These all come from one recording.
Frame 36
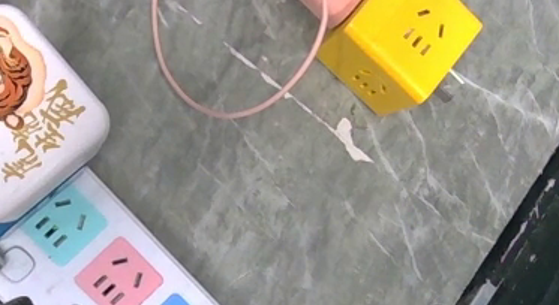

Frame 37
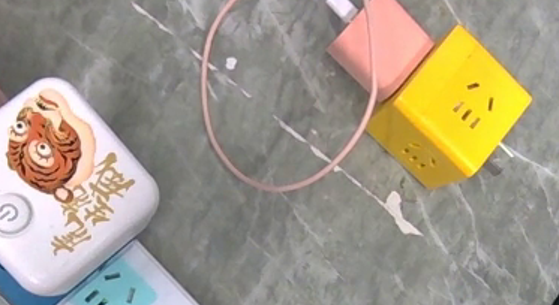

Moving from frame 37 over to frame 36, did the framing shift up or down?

down

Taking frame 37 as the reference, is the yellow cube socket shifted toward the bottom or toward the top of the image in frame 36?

toward the top

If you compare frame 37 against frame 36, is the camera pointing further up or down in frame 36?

down

